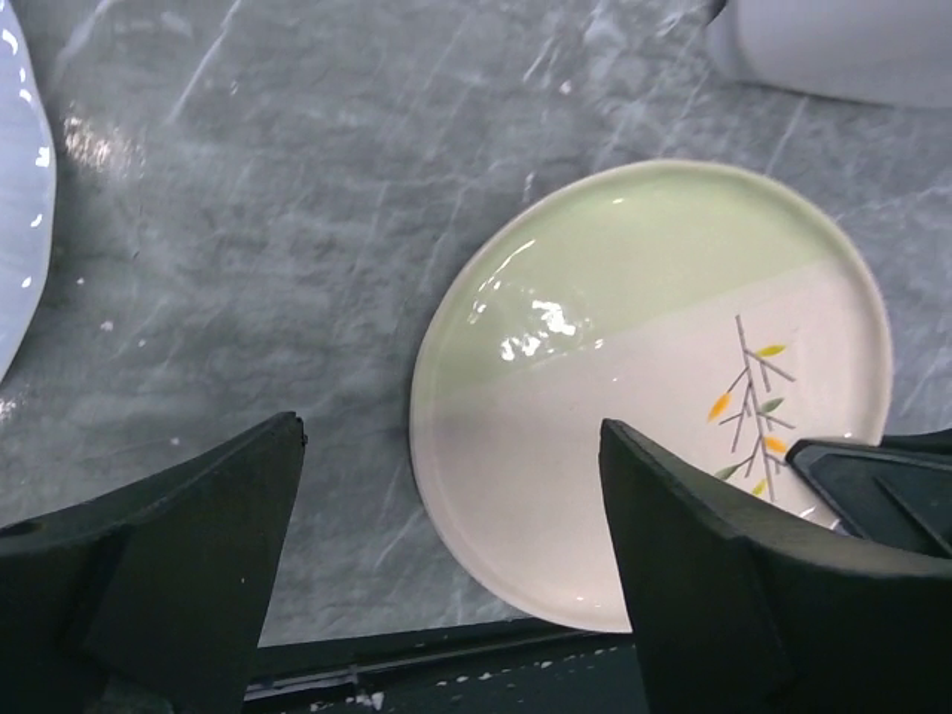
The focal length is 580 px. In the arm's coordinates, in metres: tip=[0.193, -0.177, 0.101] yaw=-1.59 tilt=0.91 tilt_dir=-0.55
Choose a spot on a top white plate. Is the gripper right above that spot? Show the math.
Top white plate: pixel (676, 298)
Spot straight below the gripper: (330, 378)
Error right in the image ≈ 0.127 m
Error up in the image ≈ 0.032 m
Image right, in the arm's axes = (cos(yaw), sin(yaw)) = (cos(-1.59), sin(-1.59)) = (-0.019, -1.000)
Image up, in the arm's axes = (-sin(yaw), cos(yaw)) = (1.000, -0.019)
Move = error right * image right + error up * image up = 0.127 * (-0.019, -1.000) + 0.032 * (1.000, -0.019) = (0.030, -0.128) m
Target = tip + move = (0.193, -0.177) + (0.030, -0.128) = (0.223, -0.305) m
Distance to move = sqrt(0.030^2 + (-0.128)^2) = 0.131 m
Lined up (within 0.02 m)? 0.131 >= 0.02, so no
